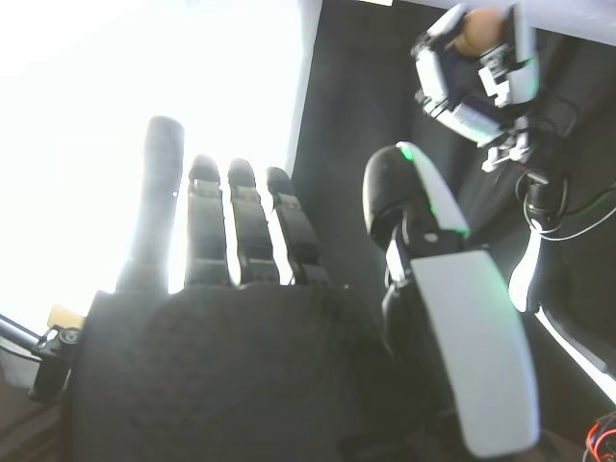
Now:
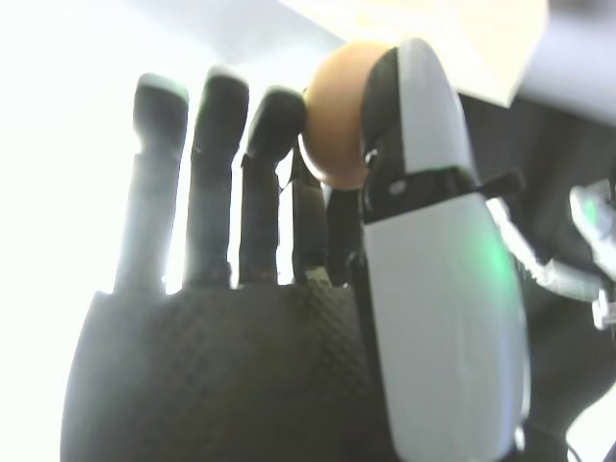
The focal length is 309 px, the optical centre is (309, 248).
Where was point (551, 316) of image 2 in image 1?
[504, 219]
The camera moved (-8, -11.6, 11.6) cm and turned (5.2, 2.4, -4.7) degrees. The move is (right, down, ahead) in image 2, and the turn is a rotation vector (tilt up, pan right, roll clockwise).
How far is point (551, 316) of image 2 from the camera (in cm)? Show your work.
Same point in image 1: (504, 219)
Lens distortion: too large to triangulate
Depth: about 65.9 cm
